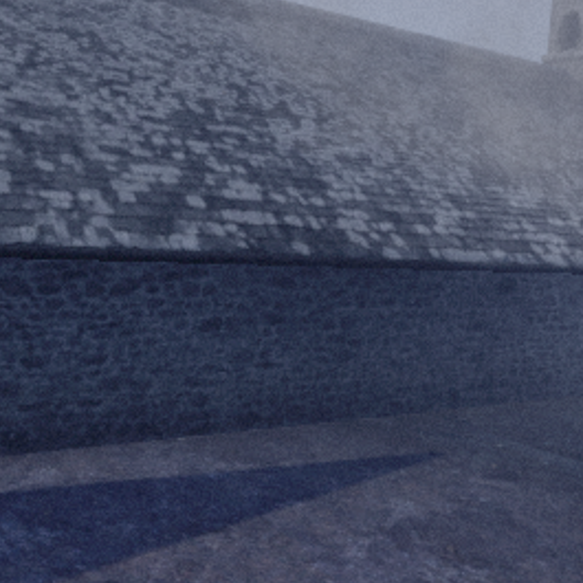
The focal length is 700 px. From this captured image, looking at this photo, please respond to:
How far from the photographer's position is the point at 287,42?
1723 centimetres

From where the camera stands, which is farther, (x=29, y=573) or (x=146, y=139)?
(x=146, y=139)

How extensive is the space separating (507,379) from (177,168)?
27.6 ft

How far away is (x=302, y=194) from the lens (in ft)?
42.8

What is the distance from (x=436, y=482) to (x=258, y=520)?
318 cm

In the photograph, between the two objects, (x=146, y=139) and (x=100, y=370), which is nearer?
(x=100, y=370)

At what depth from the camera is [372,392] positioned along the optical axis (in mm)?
13648

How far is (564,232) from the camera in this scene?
17.3 m

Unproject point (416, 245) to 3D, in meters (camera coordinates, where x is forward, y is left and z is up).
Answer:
(13.87, -2.28, 0.98)

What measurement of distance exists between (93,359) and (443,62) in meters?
15.5

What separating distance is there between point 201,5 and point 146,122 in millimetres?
5928

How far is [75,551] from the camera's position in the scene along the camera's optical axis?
25.1ft

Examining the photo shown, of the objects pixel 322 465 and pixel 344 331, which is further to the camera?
pixel 344 331

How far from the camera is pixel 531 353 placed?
16260 millimetres

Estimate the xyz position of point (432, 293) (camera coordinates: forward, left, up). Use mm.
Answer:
(14174, -2573, 84)

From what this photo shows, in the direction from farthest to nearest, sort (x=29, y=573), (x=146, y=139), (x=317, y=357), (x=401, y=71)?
1. (x=401, y=71)
2. (x=317, y=357)
3. (x=146, y=139)
4. (x=29, y=573)

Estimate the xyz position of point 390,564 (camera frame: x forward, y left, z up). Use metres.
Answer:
(8.57, -0.99, -2.88)

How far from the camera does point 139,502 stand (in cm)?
896

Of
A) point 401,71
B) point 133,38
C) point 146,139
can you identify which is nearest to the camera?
point 146,139

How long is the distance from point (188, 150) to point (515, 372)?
8.47 meters

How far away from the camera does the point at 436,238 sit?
1439 cm

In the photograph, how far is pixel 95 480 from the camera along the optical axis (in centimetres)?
934

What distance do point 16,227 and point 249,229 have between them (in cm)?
394
